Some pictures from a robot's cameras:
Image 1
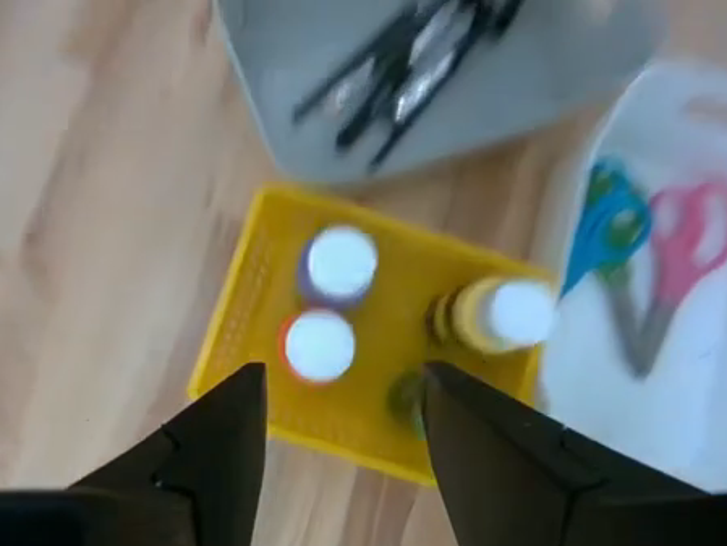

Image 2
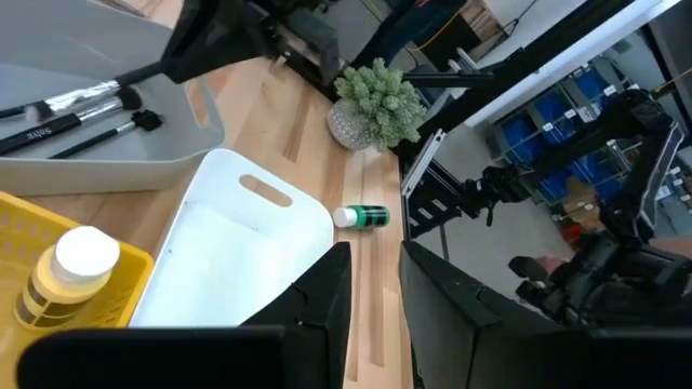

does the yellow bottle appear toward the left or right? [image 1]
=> right
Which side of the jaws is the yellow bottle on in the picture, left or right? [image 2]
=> left
